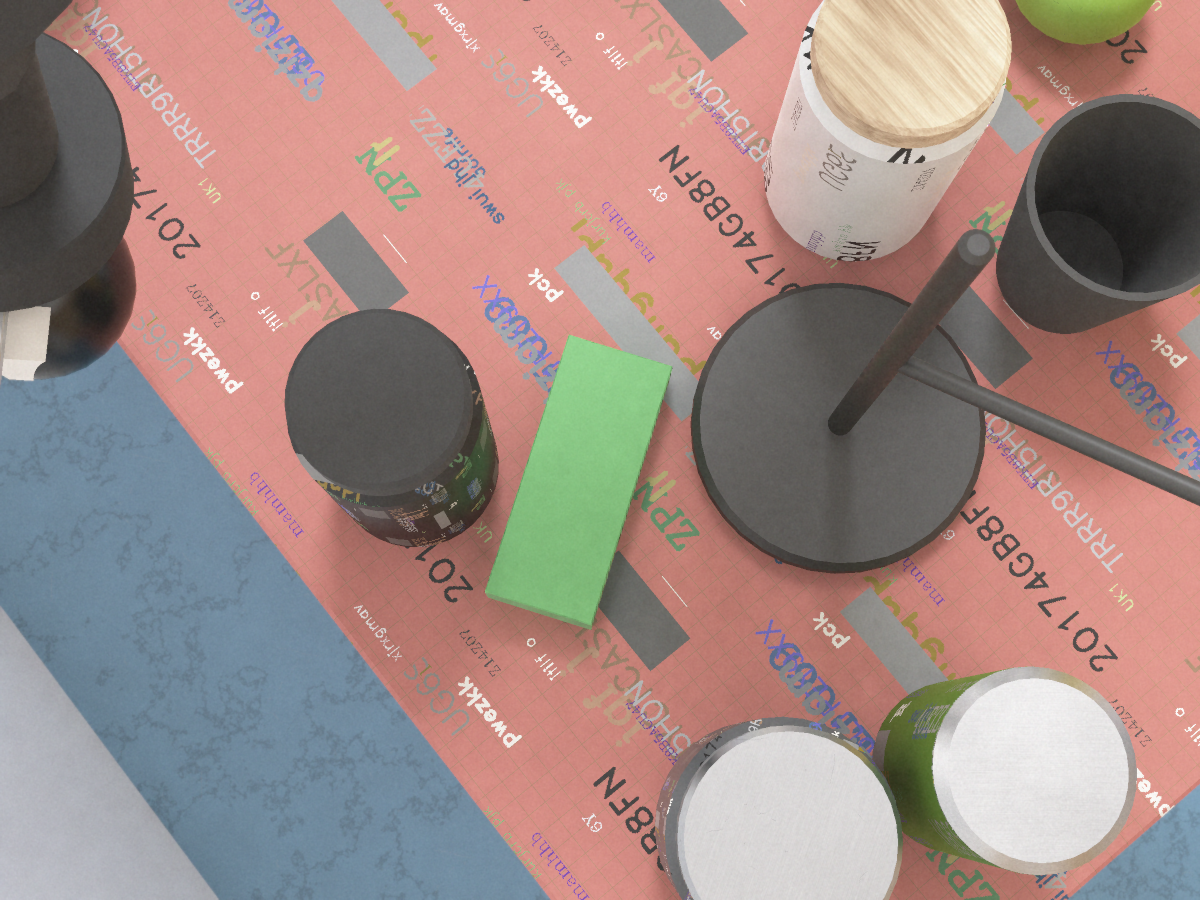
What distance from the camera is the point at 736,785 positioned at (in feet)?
1.77

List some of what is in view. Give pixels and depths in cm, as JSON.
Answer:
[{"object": "block", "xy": [579, 482], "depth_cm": 64.1}, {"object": "can", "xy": [1010, 769], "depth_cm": 52.6}]

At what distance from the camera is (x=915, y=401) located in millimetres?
659

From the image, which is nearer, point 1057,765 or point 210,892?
point 1057,765

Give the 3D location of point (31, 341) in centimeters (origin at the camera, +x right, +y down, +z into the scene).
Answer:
(-17.8, -3.4, 51.5)

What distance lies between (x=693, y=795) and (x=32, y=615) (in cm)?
117.6

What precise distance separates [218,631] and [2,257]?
1.12m

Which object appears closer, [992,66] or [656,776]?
[992,66]

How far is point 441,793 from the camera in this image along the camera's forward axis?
5.052 ft

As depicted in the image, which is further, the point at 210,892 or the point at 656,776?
the point at 210,892

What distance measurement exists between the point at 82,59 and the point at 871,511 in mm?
336

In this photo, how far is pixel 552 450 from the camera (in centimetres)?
64.3

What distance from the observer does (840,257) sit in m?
0.67

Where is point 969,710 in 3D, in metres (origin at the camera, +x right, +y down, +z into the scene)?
(0.119, 0.084, 0.530)

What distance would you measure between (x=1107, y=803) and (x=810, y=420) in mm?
197

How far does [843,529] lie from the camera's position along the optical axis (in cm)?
64.9

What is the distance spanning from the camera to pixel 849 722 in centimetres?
64.9

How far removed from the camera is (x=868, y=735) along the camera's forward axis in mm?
648
